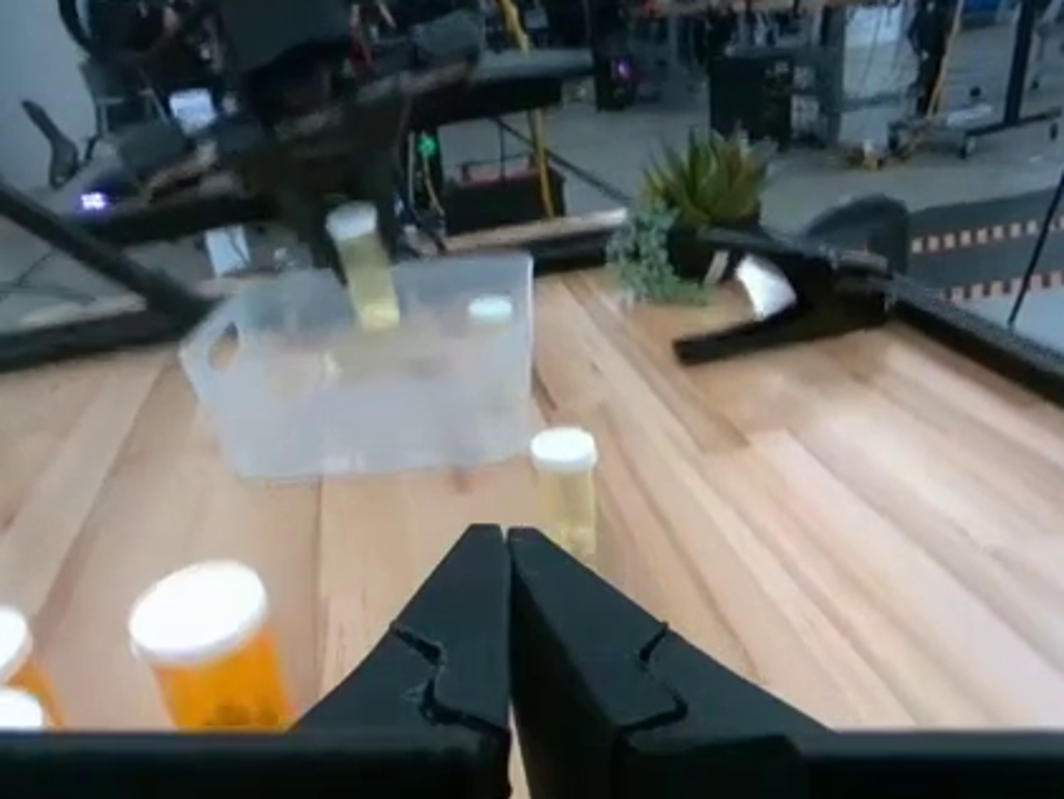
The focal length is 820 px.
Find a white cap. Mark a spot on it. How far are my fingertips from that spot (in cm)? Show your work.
Where the fingertips would meet: pixel (513, 555), depth ≈ 10.9 cm
White cap: pixel (200, 610), depth ≈ 27.0 cm
Ahead = object depth - fingertip depth = 27.0 - 10.9 = 16.1 cm
Right of the fingertips ≈ -8.8 cm
Down from the fingertips ≈ 4.6 cm
Distance = √(ahead² + right² + down²) = √(16.1² + (-8.8)² + 4.6²) = 18.9 cm
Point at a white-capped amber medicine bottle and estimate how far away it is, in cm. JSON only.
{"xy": [567, 446], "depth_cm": 34.3}
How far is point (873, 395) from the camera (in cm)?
46.7
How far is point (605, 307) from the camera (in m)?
0.648
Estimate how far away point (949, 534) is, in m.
0.350
